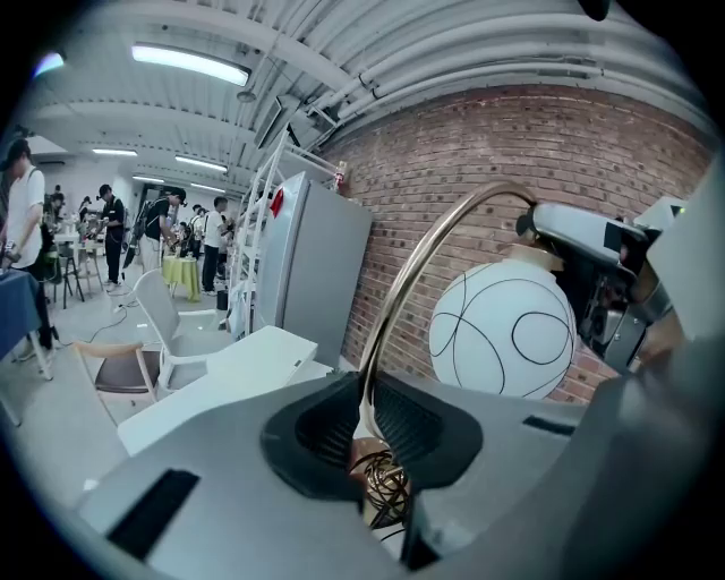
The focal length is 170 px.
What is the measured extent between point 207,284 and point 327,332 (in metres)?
3.097

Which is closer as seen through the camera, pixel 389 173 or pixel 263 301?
pixel 263 301

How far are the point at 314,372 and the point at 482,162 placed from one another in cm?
129.8

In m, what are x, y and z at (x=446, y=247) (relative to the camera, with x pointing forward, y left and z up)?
(0.852, -0.442, 0.223)

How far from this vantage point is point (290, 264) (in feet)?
2.739

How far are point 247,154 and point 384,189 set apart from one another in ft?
12.043

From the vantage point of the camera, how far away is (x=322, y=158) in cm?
189.7

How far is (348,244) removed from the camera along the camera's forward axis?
1.056 m

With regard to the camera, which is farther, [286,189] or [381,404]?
[286,189]

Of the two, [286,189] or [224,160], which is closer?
[286,189]

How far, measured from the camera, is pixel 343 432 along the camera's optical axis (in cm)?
8.2

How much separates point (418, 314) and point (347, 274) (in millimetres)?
520

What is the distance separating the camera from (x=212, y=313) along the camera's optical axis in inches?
40.40

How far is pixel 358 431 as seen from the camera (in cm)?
38.0

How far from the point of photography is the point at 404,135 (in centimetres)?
104.1

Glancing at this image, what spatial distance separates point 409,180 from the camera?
1018 mm

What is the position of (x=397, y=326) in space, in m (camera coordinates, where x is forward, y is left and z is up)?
(1.053, -0.205, -0.240)

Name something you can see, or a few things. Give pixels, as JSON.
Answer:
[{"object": "globe", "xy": [501, 332]}, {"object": "thin stem", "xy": [397, 305]}]
